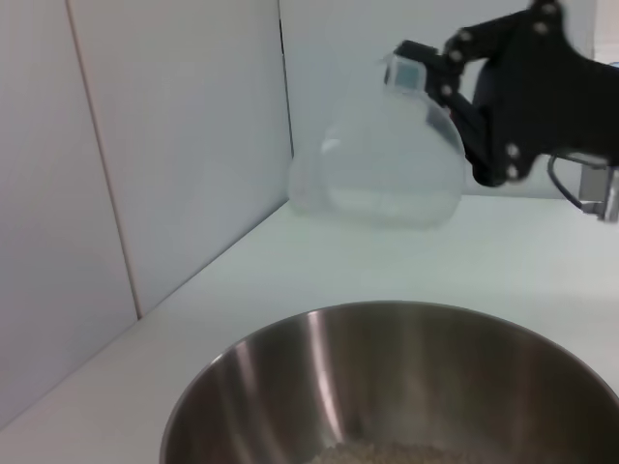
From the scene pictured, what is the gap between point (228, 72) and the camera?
70.1 centimetres

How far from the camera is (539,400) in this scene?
33.7cm

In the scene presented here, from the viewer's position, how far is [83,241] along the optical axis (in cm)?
50.2

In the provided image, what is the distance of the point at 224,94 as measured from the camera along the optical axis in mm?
697

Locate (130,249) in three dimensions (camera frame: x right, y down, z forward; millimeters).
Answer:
(-163, 15, 557)

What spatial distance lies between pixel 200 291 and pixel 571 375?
392 millimetres

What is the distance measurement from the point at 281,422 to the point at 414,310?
111 millimetres

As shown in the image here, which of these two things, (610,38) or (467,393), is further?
(610,38)

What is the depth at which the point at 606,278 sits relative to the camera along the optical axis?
0.572m

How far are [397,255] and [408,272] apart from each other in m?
0.041

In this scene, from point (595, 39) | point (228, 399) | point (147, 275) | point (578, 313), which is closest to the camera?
point (228, 399)

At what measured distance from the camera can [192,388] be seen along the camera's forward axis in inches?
12.85

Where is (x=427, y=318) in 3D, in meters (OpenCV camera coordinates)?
(0.081, 0.055, 0.383)

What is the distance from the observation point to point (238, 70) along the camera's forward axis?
72.2cm

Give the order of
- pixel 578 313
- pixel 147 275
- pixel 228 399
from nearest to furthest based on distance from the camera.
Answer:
pixel 228 399, pixel 578 313, pixel 147 275

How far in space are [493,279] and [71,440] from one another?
1.328ft

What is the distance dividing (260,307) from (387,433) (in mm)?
219

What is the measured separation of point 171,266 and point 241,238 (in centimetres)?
14.8

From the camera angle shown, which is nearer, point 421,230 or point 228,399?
point 228,399

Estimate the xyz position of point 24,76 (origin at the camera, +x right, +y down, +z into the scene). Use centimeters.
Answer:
(-20.4, -11.6, 43.7)

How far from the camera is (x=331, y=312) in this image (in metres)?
0.389

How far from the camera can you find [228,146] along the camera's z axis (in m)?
0.711
